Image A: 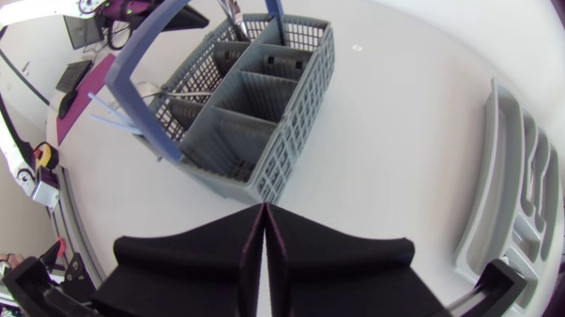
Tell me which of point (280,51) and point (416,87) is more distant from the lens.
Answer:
point (416,87)
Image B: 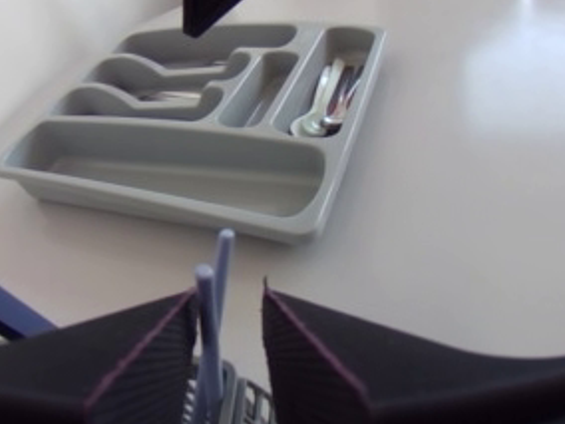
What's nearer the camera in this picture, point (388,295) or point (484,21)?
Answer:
point (388,295)
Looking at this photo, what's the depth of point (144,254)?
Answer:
35.5 cm
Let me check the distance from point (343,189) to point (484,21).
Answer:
31.8 cm
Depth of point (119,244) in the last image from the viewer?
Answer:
36.9 cm
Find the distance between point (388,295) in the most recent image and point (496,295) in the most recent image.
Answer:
7.0 cm
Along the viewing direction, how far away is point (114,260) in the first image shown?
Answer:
23.7 cm
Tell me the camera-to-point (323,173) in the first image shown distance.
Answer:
26.6 cm
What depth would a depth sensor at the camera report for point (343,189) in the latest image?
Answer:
35.1 cm
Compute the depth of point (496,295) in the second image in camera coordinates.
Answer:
25.8 cm
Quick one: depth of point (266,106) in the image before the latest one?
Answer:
25.0 cm
